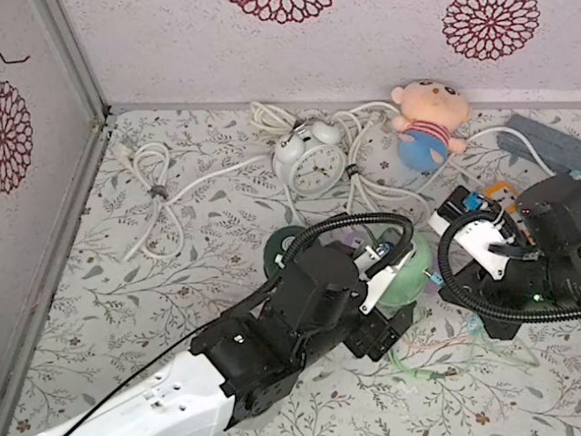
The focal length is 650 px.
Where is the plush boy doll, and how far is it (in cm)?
(426, 116), 112.4 cm
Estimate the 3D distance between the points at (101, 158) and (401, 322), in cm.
72.4
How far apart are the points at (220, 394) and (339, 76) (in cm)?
79.2
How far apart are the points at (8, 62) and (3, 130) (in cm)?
13.3
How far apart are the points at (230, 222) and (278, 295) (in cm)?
49.9
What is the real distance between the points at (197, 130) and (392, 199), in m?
0.398
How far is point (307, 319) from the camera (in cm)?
60.0
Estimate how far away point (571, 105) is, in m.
1.269
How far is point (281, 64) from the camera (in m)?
1.208
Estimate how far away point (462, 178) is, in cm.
113.7
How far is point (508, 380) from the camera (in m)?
0.909
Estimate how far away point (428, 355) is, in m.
0.931
